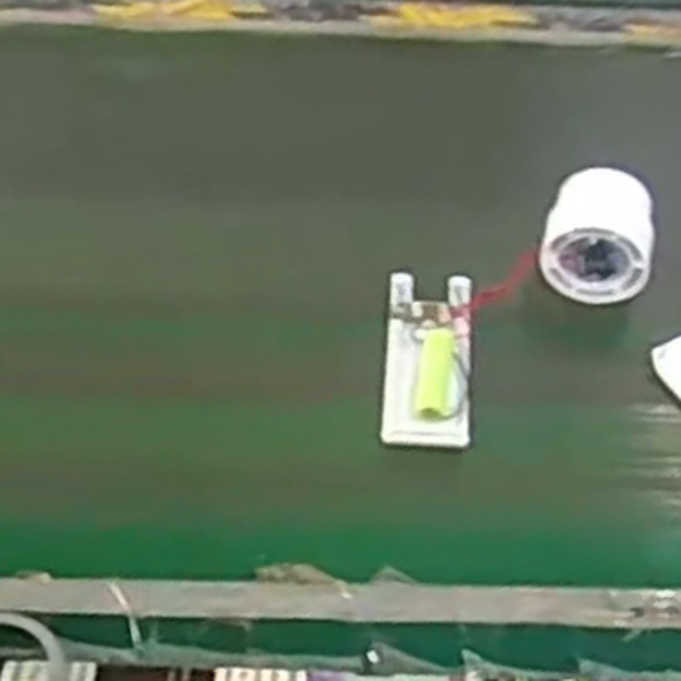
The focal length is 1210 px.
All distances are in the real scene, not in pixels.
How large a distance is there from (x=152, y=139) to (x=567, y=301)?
28.7 centimetres

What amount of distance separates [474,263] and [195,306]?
0.175 m

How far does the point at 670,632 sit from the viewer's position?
0.482 metres

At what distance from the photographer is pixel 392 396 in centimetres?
57.1

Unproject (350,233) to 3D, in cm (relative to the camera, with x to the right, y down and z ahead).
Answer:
(0.7, -6.5, 74.2)

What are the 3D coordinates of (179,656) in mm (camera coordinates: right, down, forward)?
(-62, 123, 476)

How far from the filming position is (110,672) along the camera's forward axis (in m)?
0.471

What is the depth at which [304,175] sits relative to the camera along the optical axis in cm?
74.4

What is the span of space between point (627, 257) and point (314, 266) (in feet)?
0.697

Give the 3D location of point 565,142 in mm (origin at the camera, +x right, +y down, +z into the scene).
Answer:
(143, -126, 761)

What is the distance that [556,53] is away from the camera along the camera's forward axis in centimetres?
75.7

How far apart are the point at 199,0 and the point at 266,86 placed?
3.26 inches

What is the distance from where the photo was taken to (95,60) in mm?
768

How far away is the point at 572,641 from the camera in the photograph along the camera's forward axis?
48.0 cm

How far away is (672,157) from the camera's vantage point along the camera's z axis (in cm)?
76.8

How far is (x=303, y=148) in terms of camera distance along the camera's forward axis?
74.4 cm
